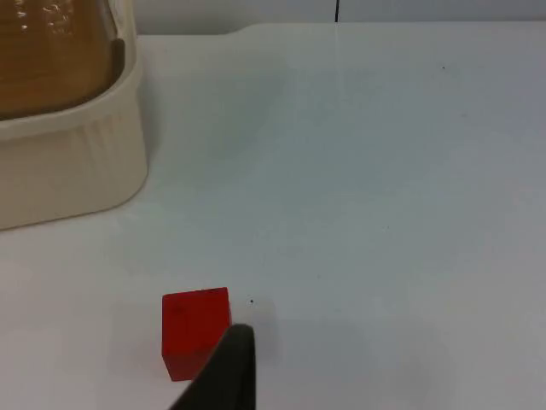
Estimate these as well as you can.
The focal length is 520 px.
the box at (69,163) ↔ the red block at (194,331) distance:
192 millimeters
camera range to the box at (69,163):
449 millimeters
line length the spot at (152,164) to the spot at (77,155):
119 millimeters
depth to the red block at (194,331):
371 millimeters
